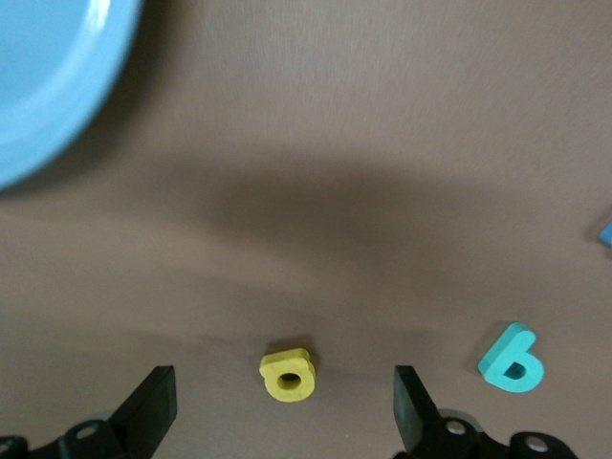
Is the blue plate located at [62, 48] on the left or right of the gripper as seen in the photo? That's left.
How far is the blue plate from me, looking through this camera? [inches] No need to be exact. It's about 5 in away.
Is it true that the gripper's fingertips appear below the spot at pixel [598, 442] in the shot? No.
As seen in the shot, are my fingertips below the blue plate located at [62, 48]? Yes.
